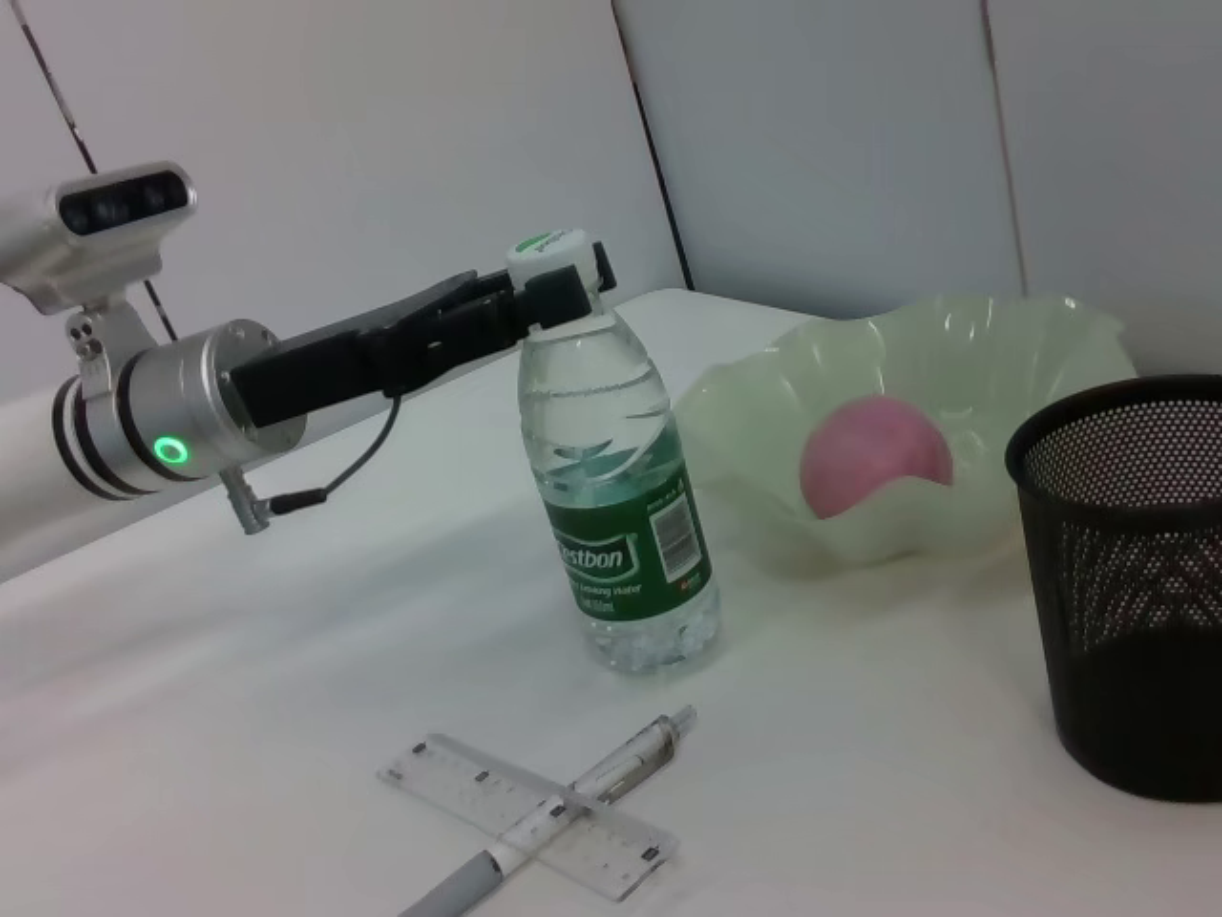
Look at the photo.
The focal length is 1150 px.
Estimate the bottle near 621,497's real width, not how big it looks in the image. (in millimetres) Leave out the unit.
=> 58
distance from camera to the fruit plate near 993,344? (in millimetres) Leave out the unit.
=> 592
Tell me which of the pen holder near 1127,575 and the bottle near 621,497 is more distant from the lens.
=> bottle
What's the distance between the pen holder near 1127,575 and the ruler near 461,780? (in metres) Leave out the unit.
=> 0.256
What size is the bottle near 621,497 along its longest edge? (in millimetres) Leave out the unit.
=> 177
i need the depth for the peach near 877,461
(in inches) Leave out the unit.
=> 19.4
